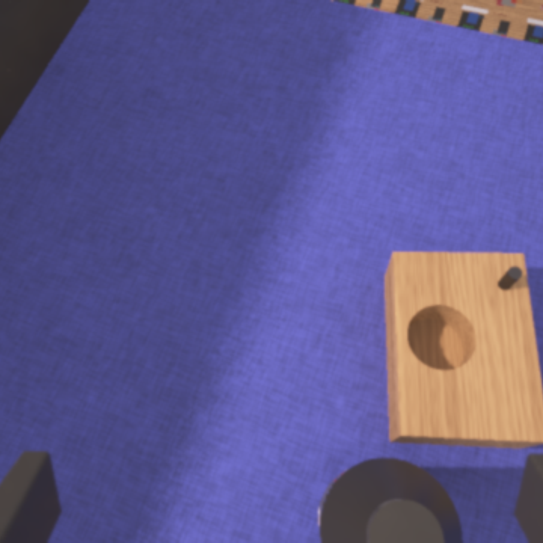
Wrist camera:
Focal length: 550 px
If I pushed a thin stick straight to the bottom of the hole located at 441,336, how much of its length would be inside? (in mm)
33

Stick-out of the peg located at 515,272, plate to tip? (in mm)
22

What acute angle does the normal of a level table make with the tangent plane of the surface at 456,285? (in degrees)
90

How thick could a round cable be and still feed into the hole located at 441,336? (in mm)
45

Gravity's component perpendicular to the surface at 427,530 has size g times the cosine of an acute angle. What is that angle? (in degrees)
0

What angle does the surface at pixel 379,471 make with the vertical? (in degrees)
34

